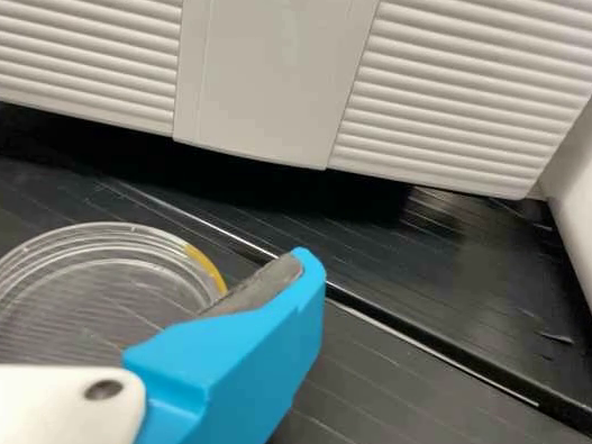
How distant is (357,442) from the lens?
0.645 feet

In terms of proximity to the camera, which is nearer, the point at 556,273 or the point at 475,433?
the point at 475,433

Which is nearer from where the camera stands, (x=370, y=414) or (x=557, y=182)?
(x=370, y=414)

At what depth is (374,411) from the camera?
20.9 cm

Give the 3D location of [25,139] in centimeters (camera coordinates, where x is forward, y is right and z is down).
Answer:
(30.3, -16.8, -5.1)

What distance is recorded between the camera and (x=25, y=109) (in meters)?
0.329

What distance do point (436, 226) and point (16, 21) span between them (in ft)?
0.869

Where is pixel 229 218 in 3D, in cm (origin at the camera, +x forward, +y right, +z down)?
(28.6, -3.9, -0.2)

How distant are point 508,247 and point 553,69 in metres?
0.128

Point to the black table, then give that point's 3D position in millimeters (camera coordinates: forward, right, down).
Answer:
(437, 389), at (225, 64, 75)

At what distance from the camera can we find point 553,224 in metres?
0.362

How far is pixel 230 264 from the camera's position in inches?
10.11

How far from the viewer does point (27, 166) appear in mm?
283

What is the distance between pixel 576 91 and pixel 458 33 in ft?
0.231

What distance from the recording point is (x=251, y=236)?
27.8cm

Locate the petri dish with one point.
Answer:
(66, 299)

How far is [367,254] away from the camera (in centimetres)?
28.9

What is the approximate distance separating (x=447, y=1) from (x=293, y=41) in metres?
0.071

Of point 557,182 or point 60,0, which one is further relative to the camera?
point 557,182
